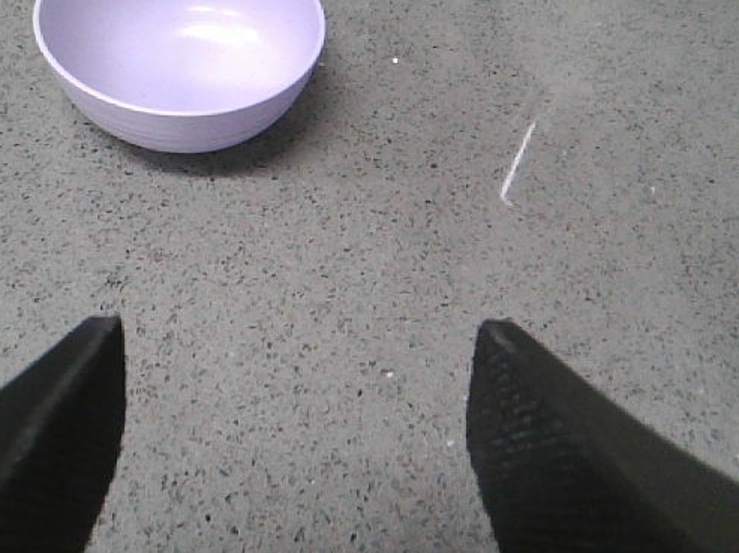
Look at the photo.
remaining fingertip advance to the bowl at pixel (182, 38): 30 centimeters
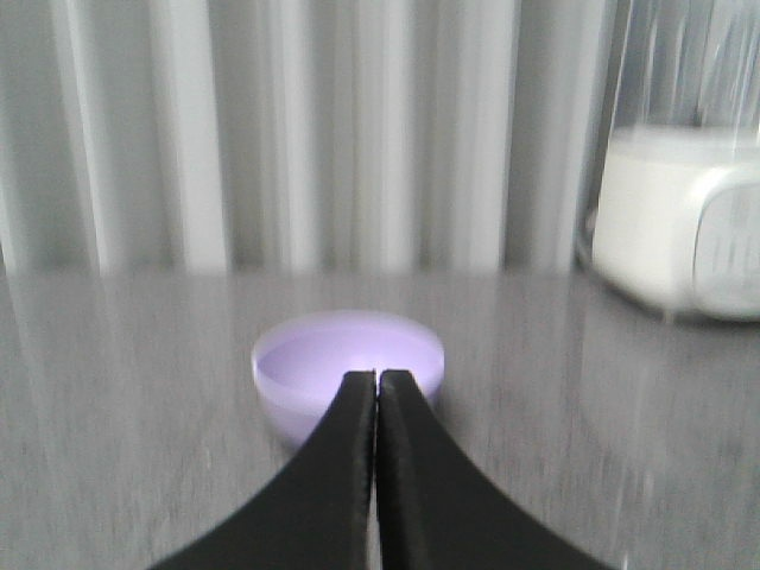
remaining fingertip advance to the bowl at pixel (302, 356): 30 centimeters
